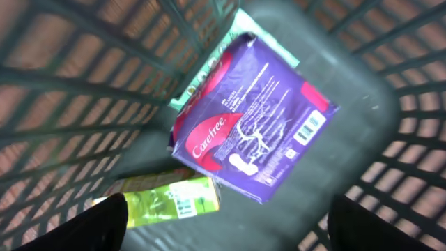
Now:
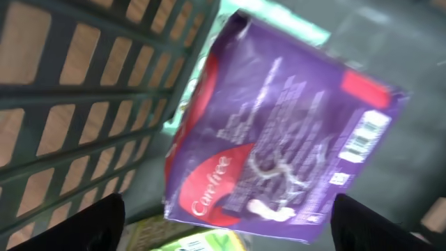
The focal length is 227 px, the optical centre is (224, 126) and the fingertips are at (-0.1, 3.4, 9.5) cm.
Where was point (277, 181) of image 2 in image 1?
[252, 143]
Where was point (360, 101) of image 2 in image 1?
[311, 102]
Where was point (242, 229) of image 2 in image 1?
[222, 176]
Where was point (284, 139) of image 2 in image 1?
[262, 115]
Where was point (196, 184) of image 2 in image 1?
[200, 133]
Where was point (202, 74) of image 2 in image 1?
[218, 63]
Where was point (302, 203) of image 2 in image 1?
[264, 165]
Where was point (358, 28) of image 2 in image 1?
[318, 64]
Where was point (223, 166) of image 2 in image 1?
[220, 124]
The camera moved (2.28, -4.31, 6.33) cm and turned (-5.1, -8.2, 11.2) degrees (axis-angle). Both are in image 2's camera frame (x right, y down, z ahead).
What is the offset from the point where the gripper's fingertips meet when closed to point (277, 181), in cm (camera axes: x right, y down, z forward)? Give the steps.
Same point in image 1: (252, 143)
Lens distortion: small
Corrected for the turn = (252, 143) rotated by (5.1, 8.2, -11.2) degrees = (286, 114)
Disparity in y = 114 − 181 = -67 px
Pixels from centre = 114 − 126 = -12 px
Depth = (focal length × move down − pixels from centre × move ahead) ÷ disparity = (227 × (-4.31) − (-12) × 6.33) ÷ (-67) = (-978.37 − (-75.96)) ÷ (-67) = -902.41 ÷ (-67) = 13.5 cm
Right of the camera = (x − centre x) × depth ÷ focal length = (277 − 224) × 13.5 ÷ 227 = 3.2 cm
Down from the camera = (y − centre y) × depth ÷ focal length = (181 − 126) × 13.5 ÷ 227 = 3.3 cm
Offset = (right, down, depth) − fingertips = (3.2, 3.3, 13.5) − (-0.1, 3.4, 9.5) = (3.3, -0.1, 4.0) cm
Would the fingertips close on that exact spot? no
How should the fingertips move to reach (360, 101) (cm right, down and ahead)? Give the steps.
Same point in image 1: (311, 102)
Lens distortion: small
Corrected for the turn = (311, 102) rotated by (5.1, 8.2, -11.2) degrees = (343, 58)
Disparity in y = 58 − 101 = -43 px
Pixels from centre = 58 − 126 = -68 px
Depth = (focal length × move down − pixels from centre × move ahead) ÷ disparity = (227 × (-4.31) − (-68) × 6.33) ÷ (-43) = (-978.37 − (-430.44)) ÷ (-43) = -547.93 ÷ (-43) = 12.7 cm
Right of the camera = (x − centre x) × depth ÷ focal length = (360 − 224) × 12.7 ÷ 227 = 7.6 cm
Down from the camera = (y − centre y) × depth ÷ focal length = (101 − 126) × 12.7 ÷ 227 = -1.4 cm
Offset = (right, down, depth) − fingertips = (7.6, -1.4, 12.7) − (-0.1, 3.4, 9.5) = (7.7, -4.8, 3.2) cm
Would the fingertips close on that exact spot? no
